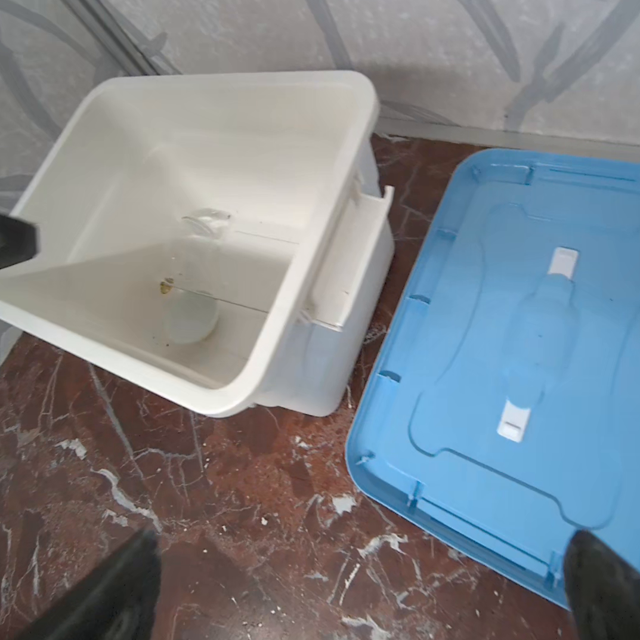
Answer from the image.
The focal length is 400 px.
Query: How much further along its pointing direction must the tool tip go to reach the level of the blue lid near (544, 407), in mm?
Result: 193 mm
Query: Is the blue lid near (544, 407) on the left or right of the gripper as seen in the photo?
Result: right
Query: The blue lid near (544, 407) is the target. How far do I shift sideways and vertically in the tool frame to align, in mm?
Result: right: 153 mm, down: 117 mm
